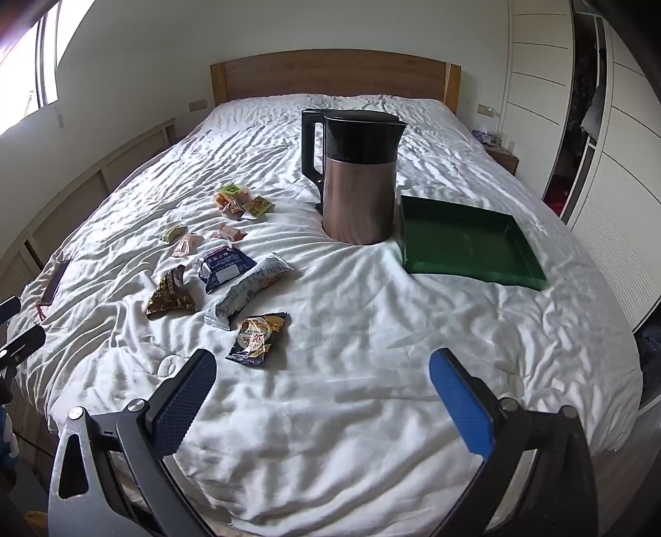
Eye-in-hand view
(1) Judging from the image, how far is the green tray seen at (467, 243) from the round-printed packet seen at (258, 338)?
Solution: 43.6 centimetres
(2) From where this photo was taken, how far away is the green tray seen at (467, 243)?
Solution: 46.3 centimetres
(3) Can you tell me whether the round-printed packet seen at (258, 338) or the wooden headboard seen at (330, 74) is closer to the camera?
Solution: the round-printed packet
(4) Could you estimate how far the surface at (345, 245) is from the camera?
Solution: 46.0 centimetres
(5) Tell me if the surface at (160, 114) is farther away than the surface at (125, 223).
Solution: yes
